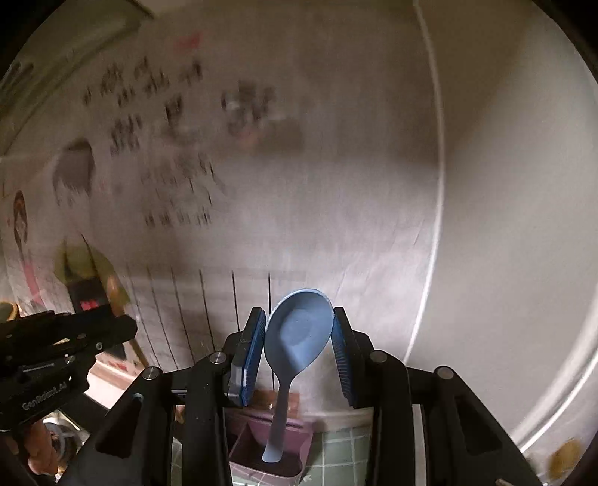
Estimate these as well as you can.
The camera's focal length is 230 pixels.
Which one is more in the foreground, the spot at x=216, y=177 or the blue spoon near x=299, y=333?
The blue spoon near x=299, y=333.
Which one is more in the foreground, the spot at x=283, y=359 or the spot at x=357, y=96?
The spot at x=283, y=359.
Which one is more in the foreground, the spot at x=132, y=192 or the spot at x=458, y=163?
The spot at x=458, y=163.
